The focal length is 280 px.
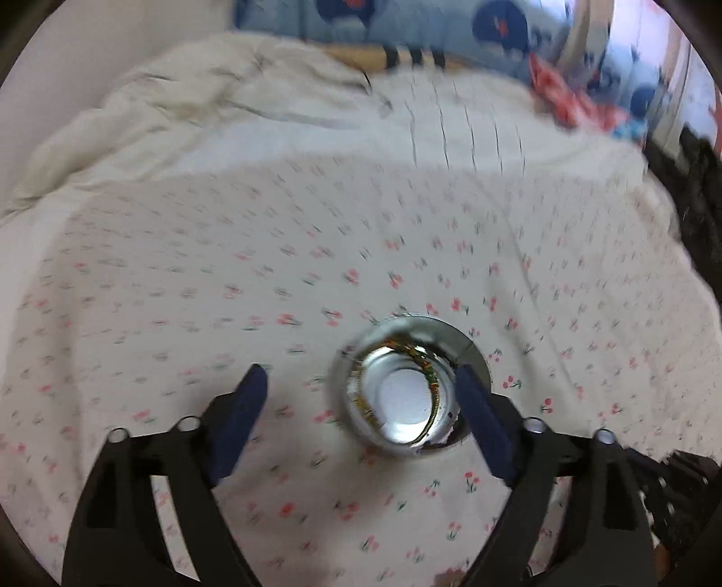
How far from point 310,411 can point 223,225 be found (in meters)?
0.232

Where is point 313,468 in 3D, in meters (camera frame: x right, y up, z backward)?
(-0.032, -0.122, -0.166)

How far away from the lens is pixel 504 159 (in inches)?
16.45

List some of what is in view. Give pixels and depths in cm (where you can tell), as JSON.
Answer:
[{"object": "gold chain", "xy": [430, 370]}, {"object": "round silver tin", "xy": [408, 384], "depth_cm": 20.7}, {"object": "cherry-print sheet", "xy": [270, 280], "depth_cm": 25.0}]

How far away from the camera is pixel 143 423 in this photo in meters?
0.160

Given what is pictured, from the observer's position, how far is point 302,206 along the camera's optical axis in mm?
312

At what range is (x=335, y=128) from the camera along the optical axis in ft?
1.364

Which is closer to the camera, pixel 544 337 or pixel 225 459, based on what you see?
pixel 225 459

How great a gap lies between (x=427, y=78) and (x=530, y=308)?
0.672 metres

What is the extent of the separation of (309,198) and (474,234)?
0.659ft

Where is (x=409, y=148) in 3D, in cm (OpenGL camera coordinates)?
(8.1, 23.7, -40.3)

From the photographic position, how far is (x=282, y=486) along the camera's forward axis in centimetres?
15.4

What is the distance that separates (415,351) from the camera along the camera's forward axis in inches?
8.61

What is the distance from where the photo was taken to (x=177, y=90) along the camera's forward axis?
36.5 cm

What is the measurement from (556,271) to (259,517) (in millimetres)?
385

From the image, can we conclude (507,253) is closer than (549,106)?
Yes

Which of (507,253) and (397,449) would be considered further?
(507,253)

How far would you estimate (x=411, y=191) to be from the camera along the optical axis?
0.342 metres
